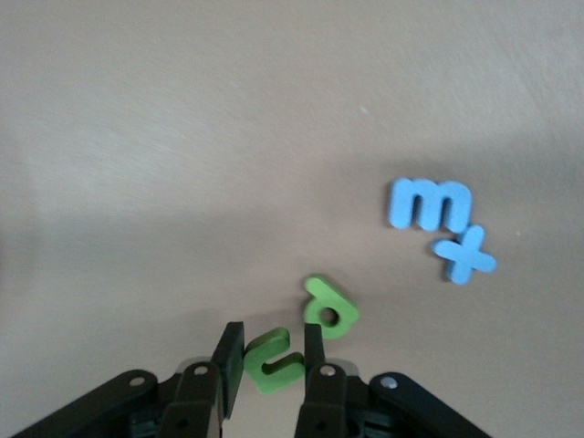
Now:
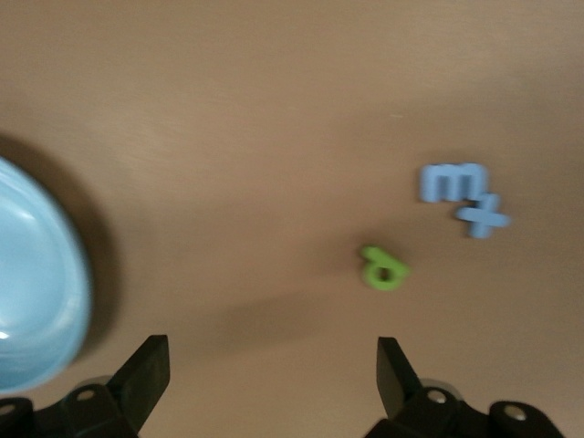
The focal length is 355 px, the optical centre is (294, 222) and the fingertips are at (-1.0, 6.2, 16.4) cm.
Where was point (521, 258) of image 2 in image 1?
[506, 316]
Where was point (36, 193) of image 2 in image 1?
out of view
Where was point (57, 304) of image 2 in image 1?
out of view
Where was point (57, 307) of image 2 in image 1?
out of view
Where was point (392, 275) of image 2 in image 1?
[337, 318]
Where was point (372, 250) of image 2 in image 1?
[316, 282]
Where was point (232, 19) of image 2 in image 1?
out of view
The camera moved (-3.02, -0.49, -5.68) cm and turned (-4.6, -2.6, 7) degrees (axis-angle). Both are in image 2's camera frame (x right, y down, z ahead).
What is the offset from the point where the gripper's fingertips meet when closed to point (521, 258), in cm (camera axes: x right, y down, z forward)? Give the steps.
Match in image 1: (506, 316)
Lens distortion: small
Without the rotation = (506, 316) rotated by (4.6, 2.6, -7) degrees = (533, 261)
Shift in x = 533 - 521 = 12 px
Pixels from centre = 533 - 294 = 239 px
Depth = (focal length * move right - pixels from centre * move ahead) / shift = (355 * (-3.02) - 239 * (-5.68)) / 12 = (-1072.1 - (-1357.52)) / 12 = 285.42 / 12 = 23.8 cm
Right of the camera = (x - centre x) * depth / focal length = (521 - 294) * 23.8 / 355 = 15.2 cm
Down from the camera = (y - centre y) * depth / focal length = (258 - 222) * 23.8 / 355 = 2.4 cm
From the fingertips = (right, down, depth) - fingertips = (15.2, 2.4, 23.8) - (-1.0, 6.2, 16.4) = (16.2, -3.8, 7.4) cm
Between the fingers? no
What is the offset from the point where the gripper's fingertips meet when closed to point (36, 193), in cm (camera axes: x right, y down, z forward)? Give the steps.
Match in image 1: out of view, so can't triangulate
Depth ≈ 22.5 cm
Right of the camera ≈ -16.6 cm
Down from the camera ≈ -1.9 cm
From the fingertips = (right, down, depth) - fingertips = (-16.6, -1.9, 22.5) - (-1.0, 6.2, 16.4) = (-15.6, -8.1, 6.1) cm
Between the fingers? no
